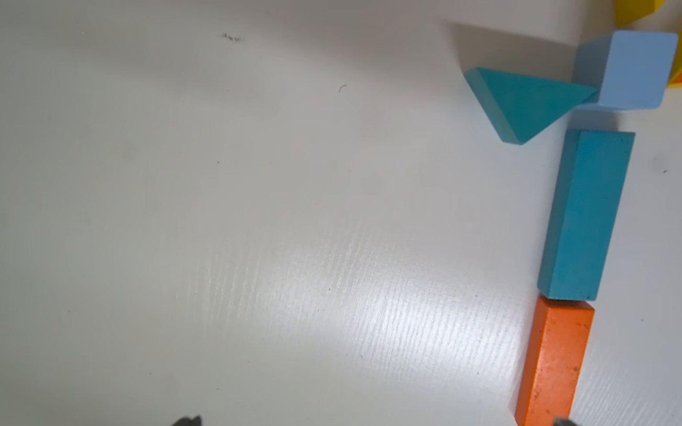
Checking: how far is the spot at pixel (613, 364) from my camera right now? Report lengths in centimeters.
21.1 cm

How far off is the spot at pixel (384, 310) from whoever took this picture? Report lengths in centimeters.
22.1 cm

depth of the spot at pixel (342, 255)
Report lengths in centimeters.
21.7 cm

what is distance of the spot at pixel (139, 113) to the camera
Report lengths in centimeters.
21.3 cm

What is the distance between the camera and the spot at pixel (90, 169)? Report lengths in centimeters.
22.3 cm

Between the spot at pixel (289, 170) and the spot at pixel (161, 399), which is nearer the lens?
The spot at pixel (289, 170)

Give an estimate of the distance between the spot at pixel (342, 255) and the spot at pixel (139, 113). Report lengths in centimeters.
13.6 cm

